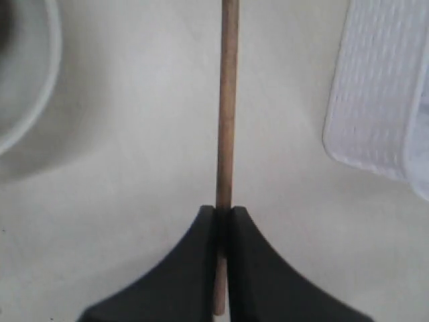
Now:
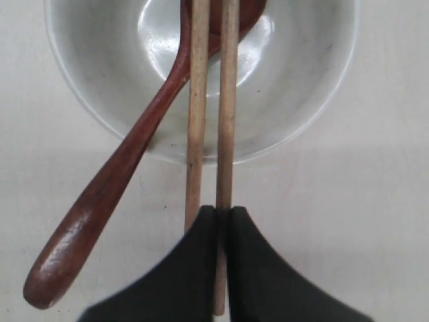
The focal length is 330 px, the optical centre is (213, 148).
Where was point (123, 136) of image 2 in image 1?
out of view
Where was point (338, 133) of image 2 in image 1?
[155, 105]
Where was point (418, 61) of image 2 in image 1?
[204, 18]
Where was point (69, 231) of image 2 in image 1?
out of view
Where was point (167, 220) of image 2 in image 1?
[16, 240]
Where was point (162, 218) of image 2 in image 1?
[10, 239]
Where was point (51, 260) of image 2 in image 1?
out of view
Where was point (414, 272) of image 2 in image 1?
[277, 211]
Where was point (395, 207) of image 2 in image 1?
[235, 157]
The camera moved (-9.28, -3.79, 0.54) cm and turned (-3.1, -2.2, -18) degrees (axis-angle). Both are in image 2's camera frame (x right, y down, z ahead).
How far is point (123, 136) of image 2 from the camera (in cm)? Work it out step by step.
Match in image 1: out of view, so can't triangulate
Depth ≈ 13.9 cm
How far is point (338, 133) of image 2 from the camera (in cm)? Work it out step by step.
Match in image 1: (155, 105)
Lens distortion: small
Corrected for the turn = (155, 105) rotated by (3.1, 2.2, 18) degrees = (186, 73)
Shift in x = 186 - 338 = -152 px
Pixels from centre = 186 - 213 = -27 px
Depth = (focal length * move right - pixels from centre * move ahead) / shift = (330 * (-9.28) - (-27) * 0.54) / (-152) = (-3062.4 - (-14.58)) / (-152) = -3047.82 / (-152) = 20.1 cm
